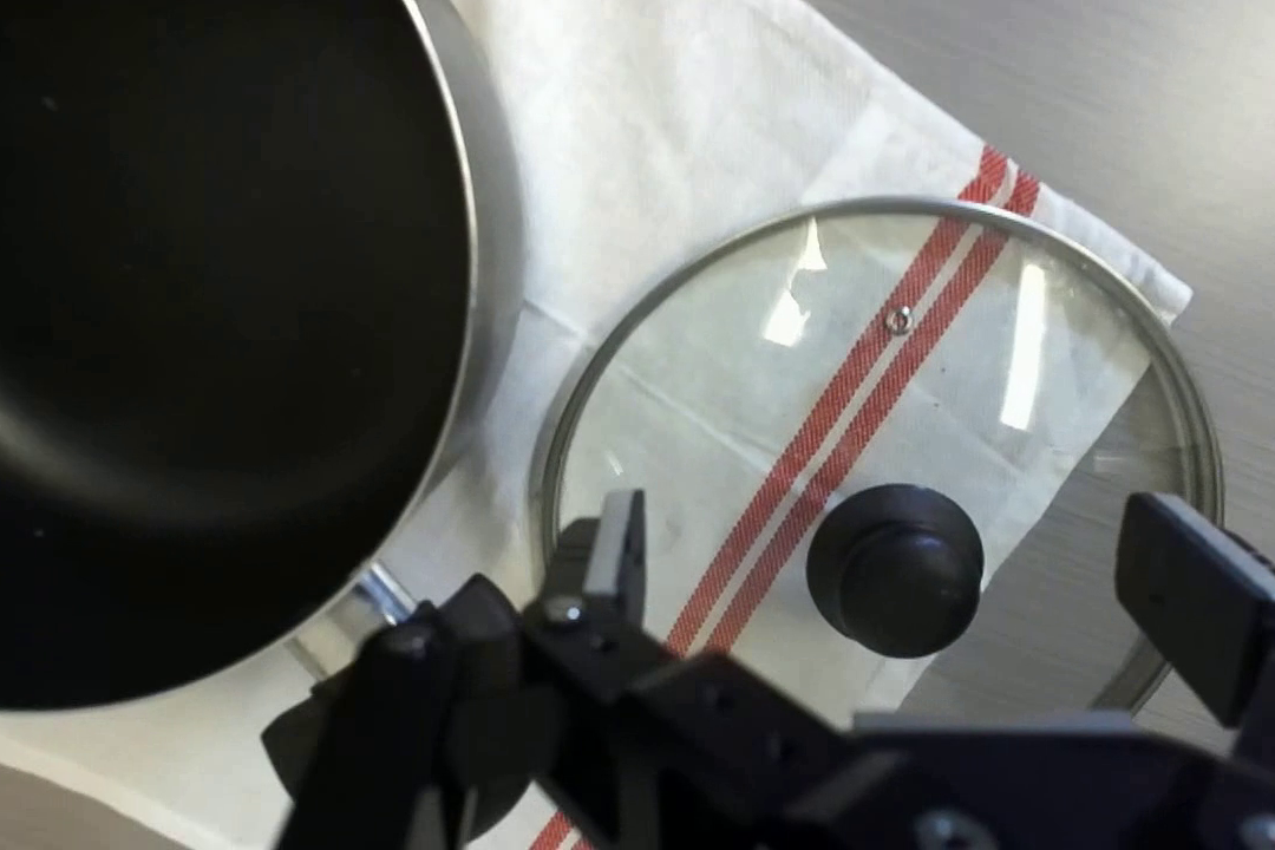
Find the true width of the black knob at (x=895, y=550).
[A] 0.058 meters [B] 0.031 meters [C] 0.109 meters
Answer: A
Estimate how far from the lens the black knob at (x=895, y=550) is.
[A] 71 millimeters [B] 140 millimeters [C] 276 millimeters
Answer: C
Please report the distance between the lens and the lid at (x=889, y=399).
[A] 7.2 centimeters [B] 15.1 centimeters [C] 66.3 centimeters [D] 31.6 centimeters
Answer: D
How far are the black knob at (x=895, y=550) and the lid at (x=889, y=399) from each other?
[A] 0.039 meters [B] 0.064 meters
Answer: B
